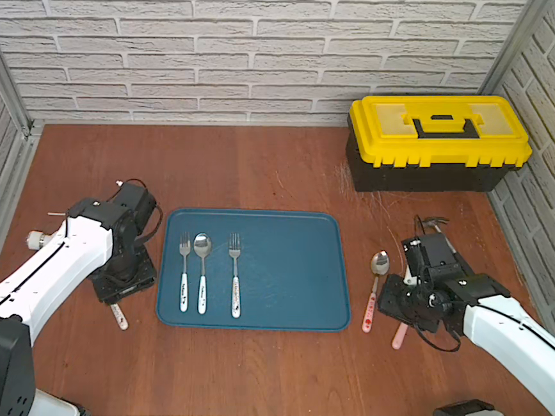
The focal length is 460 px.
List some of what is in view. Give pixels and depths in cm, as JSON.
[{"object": "yellow black toolbox", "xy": [398, 143], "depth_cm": 97.2}]
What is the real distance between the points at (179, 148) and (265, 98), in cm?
25.7
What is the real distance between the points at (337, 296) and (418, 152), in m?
0.347
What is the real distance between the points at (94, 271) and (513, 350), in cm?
50.3
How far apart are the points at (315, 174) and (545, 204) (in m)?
0.481
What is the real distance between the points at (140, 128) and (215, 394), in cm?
67.8
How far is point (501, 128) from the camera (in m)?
0.991
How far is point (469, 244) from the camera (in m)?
1.016
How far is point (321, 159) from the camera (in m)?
1.166
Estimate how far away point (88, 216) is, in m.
0.610
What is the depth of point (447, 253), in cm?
68.5
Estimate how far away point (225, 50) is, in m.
1.093
